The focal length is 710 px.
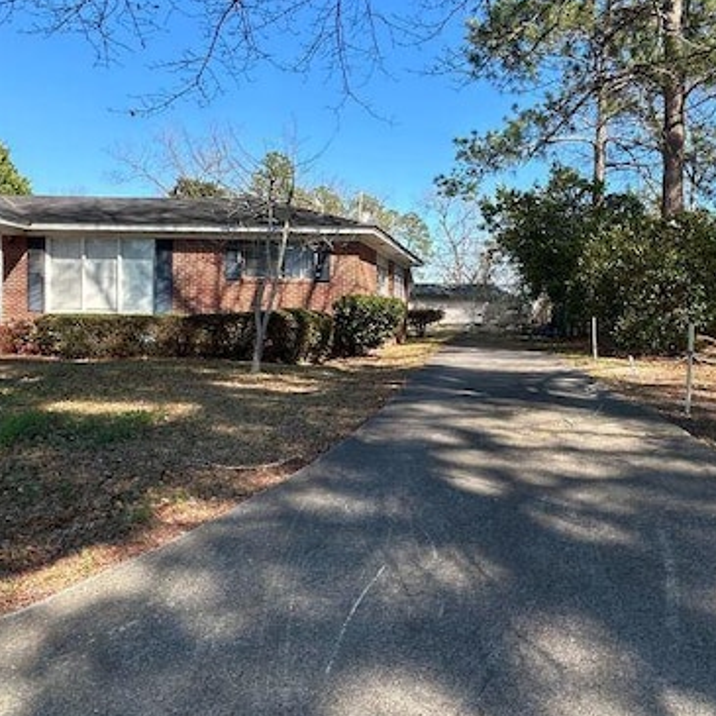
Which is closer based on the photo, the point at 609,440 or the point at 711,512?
the point at 711,512

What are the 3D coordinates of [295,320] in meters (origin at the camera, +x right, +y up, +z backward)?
(-1.16, 0.72, -13.82)

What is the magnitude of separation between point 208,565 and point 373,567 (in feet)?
2.80

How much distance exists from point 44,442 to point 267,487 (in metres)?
2.11

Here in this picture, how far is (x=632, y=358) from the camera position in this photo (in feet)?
47.7

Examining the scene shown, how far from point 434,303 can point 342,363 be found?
3684 centimetres

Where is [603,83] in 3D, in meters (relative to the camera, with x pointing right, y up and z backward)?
(2.45, 2.73, -6.86)

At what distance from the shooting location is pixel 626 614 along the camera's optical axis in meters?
3.03

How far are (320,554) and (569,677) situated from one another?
164cm

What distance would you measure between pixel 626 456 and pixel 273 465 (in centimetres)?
294

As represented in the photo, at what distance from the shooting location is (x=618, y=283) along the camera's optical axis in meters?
15.1

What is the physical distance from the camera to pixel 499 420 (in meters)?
7.61

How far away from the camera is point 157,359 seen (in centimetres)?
1395

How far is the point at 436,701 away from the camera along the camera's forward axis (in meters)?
2.45

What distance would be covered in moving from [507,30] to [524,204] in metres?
14.9

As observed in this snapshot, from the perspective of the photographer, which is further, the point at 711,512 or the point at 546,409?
the point at 546,409

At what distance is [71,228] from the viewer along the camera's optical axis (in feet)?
56.3

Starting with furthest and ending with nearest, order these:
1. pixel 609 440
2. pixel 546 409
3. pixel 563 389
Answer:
pixel 563 389, pixel 546 409, pixel 609 440

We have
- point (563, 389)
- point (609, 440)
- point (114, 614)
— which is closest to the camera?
point (114, 614)

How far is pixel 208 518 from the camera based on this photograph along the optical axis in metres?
4.51

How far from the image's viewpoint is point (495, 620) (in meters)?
3.03

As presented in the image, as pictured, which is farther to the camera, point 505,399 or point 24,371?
point 24,371

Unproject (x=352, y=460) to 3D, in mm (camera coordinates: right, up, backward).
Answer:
(-30, -842, -5898)
